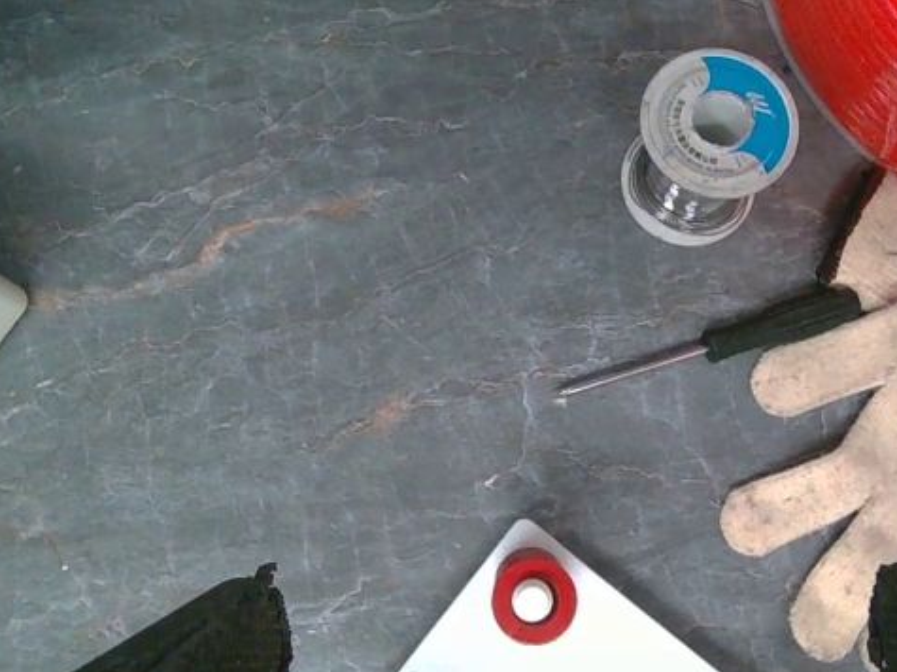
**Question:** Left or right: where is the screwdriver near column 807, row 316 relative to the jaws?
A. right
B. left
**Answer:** A

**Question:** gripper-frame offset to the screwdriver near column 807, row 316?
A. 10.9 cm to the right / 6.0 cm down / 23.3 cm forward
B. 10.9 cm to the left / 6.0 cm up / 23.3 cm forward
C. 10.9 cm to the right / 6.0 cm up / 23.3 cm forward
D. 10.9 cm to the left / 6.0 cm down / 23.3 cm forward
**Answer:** A

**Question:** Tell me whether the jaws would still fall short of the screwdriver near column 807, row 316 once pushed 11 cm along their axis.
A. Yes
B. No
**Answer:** A

